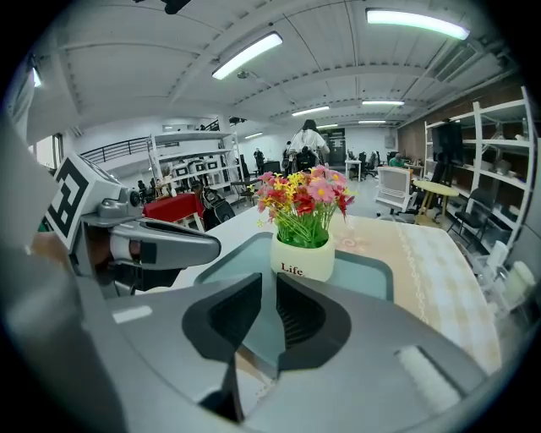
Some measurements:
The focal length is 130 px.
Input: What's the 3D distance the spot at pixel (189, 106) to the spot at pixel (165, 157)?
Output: ~184 centimeters
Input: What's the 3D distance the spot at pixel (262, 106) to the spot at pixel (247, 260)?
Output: ~501 centimeters
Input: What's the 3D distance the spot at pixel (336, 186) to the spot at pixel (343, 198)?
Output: ~2 centimeters
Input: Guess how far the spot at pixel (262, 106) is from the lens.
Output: ~364 centimeters
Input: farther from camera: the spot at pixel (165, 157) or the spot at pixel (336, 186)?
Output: The spot at pixel (165, 157)
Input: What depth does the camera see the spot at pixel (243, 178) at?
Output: ~343 centimeters
